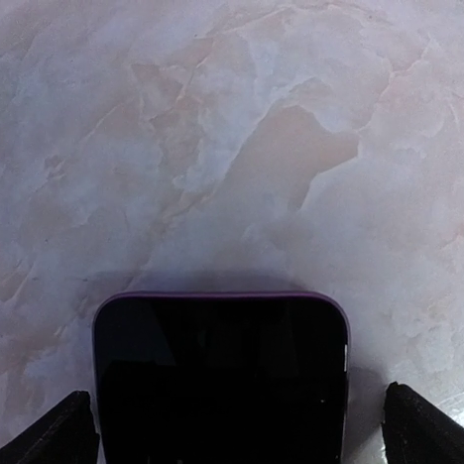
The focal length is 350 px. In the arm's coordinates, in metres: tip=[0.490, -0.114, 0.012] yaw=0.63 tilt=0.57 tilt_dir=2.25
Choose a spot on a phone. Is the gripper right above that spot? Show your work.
Phone: at (218, 384)
Spot straight below the gripper: (238, 411)
Error right in the picture ≈ -0.005 m
Error up in the picture ≈ 0.011 m
Picture right, in the arm's axes = (cos(yaw), sin(yaw)) = (cos(0.63), sin(0.63)) = (0.808, 0.589)
Picture up, in the arm's axes = (-sin(yaw), cos(yaw)) = (-0.589, 0.808)
Move = error right * picture right + error up * picture up = -0.005 * (0.808, 0.589) + 0.011 * (-0.589, 0.808) = (-0.011, 0.006) m
Goal = tip + move = (0.490, -0.114) + (-0.011, 0.006) = (0.479, -0.108) m
Length of the move = sqrt((-0.011)^2 + 0.006^2) = 0.013 m
Lined up (within 0.02 m)? 0.013 < 0.02, so yes
